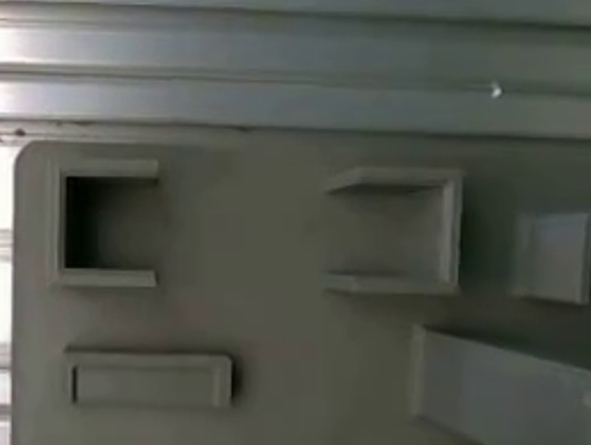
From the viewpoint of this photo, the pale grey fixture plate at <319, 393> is 32 centimetres away.
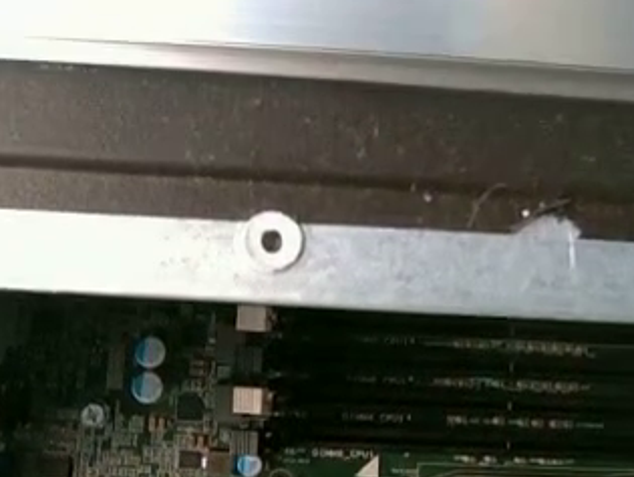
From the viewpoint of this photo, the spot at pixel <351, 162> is 7 centimetres away.
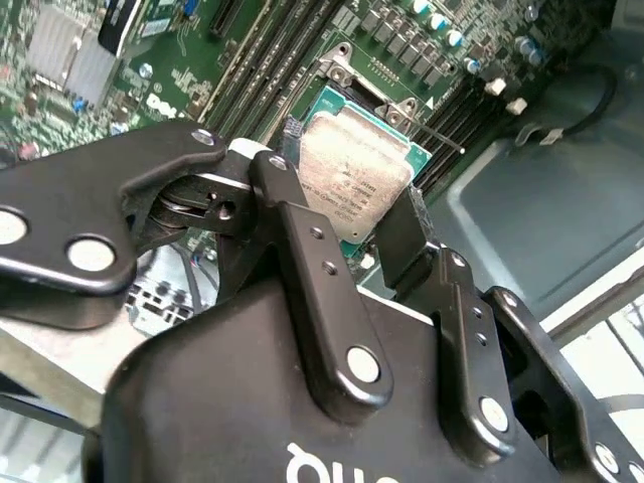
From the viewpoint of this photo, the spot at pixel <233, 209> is 11 centimetres away.
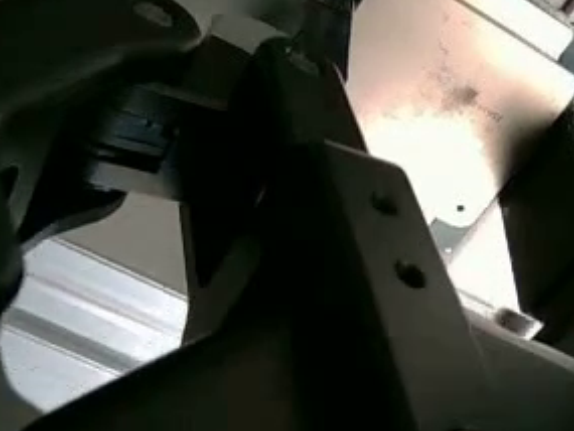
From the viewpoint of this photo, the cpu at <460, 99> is 15 centimetres away.
